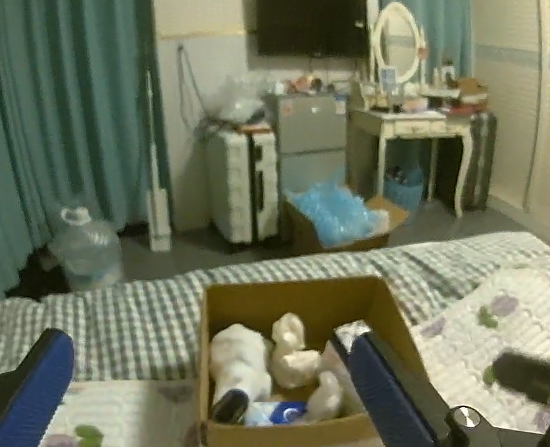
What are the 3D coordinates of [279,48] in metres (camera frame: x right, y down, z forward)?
(0.054, -0.981, 2.051)

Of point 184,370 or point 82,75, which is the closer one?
point 184,370

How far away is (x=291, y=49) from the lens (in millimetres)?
2068

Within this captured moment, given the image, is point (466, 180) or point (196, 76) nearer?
point (196, 76)

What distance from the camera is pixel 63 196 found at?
2.010 metres

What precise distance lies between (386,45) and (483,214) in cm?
130.2

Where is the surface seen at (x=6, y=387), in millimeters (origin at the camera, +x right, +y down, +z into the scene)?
(-67, 43, 76)

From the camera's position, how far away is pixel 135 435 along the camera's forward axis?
0.358m

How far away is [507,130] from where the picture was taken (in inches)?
92.91

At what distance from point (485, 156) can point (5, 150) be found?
2.937 meters

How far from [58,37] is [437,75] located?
2.367 m

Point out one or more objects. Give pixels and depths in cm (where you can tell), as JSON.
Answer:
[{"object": "blue-and-white pack", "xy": [275, 414], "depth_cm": 38.2}, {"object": "brown cardboard box", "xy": [294, 438], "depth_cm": 29.6}, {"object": "dressing table", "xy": [415, 121], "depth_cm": 208.5}, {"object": "water jug", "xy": [89, 248]}, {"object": "suitcase", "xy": [244, 185], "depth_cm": 190.6}]

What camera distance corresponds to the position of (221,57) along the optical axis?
2.012m

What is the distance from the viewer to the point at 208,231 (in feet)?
7.538

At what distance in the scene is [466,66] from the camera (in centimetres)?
249.2

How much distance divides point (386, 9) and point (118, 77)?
1.677 metres

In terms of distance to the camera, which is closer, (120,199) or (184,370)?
(184,370)

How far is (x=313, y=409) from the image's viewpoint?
0.372 m
